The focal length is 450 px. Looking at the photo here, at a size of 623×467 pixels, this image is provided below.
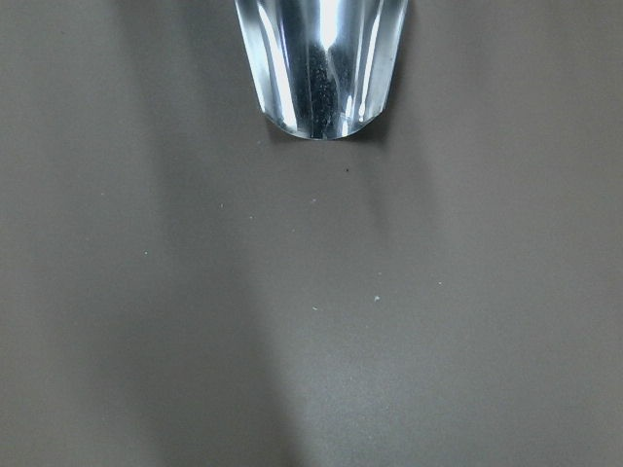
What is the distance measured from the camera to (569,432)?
0.282 m

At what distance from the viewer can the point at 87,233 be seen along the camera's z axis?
274 mm

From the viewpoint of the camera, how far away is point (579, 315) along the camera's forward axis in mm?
277

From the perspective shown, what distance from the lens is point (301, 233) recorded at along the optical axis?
0.274m

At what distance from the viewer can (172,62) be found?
26.7 cm

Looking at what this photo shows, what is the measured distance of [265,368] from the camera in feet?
0.916

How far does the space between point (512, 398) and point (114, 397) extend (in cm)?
24.8

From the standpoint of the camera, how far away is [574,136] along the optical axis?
0.270 m

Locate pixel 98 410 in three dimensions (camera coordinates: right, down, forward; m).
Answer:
(-0.134, 0.112, 0.281)

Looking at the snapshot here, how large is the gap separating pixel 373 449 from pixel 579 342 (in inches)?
5.67

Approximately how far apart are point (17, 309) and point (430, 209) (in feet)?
0.858

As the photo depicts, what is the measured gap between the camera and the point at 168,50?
0.875 ft

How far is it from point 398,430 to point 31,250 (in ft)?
0.828

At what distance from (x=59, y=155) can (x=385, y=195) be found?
198mm

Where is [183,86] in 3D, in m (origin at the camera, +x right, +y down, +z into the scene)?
(-0.077, -0.087, 0.268)

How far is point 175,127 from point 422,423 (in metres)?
0.237

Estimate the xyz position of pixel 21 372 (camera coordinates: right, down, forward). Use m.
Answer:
(-0.181, 0.088, 0.280)

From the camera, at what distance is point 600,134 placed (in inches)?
10.61
